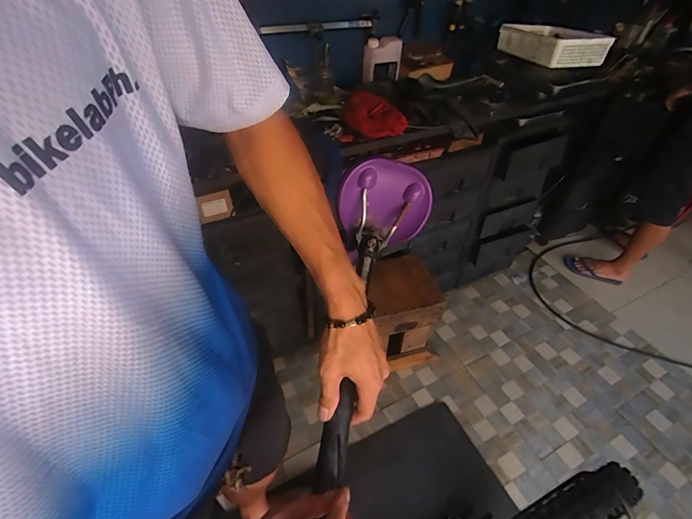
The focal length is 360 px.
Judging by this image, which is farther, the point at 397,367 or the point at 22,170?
the point at 397,367

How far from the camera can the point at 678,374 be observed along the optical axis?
4.821 feet

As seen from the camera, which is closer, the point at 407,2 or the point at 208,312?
the point at 208,312

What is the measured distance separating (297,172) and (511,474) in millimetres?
1321

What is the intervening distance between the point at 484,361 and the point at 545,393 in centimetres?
24.8

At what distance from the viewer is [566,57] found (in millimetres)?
1222

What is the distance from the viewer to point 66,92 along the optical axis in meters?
0.17

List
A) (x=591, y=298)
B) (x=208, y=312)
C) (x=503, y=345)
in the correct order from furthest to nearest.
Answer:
(x=591, y=298) > (x=503, y=345) > (x=208, y=312)

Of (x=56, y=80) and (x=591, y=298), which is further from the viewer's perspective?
(x=591, y=298)

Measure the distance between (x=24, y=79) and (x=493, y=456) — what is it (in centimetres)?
150.0

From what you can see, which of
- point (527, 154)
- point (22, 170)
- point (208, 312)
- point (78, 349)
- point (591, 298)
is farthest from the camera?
point (591, 298)

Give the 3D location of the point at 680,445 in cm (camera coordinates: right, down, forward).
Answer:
(119.3, 66.2, 127.7)

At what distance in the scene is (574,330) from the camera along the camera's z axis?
1.65 m

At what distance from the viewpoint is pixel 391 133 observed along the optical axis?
1.08m

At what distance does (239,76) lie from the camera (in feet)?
1.00

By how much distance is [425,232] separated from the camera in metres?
1.43

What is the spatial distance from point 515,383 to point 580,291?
72.6 centimetres

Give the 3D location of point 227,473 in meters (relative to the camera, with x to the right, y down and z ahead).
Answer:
(-0.144, 0.260, 0.435)

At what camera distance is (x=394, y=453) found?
133.3cm

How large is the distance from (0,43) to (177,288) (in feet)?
0.54

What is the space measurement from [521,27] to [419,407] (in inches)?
60.14

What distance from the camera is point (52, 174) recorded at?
16.9 cm

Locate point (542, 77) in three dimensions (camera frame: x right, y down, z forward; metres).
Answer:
(0.695, -0.643, 1.265)
